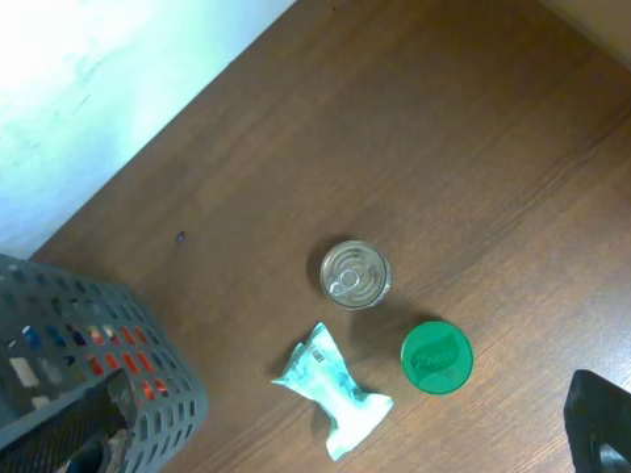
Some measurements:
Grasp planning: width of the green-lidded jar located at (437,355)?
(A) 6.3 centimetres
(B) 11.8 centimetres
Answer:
A
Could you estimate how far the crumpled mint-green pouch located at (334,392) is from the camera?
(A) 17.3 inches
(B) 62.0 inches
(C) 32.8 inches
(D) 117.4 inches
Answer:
A
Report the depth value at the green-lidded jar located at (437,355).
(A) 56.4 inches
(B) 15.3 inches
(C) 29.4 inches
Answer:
B
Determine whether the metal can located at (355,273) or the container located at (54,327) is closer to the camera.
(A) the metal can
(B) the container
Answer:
B
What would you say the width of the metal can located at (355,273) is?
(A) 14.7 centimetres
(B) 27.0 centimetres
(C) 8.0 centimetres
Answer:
C
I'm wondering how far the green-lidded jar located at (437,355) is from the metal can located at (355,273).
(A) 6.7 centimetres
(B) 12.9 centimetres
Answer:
B
